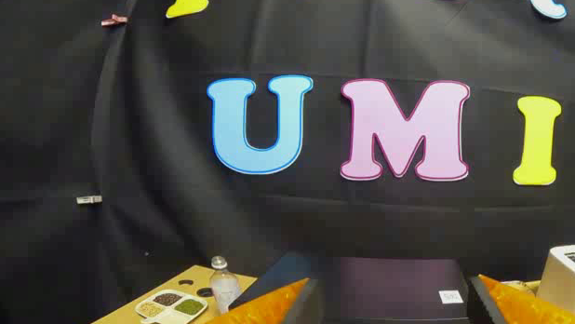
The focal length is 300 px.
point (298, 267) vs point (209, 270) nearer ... point (298, 267)
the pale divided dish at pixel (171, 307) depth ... 60.7 centimeters
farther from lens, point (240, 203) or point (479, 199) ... point (240, 203)
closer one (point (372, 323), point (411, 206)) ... point (372, 323)
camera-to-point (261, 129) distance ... 89.5 centimeters
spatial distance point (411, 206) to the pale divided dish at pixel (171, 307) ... 71.2 centimeters
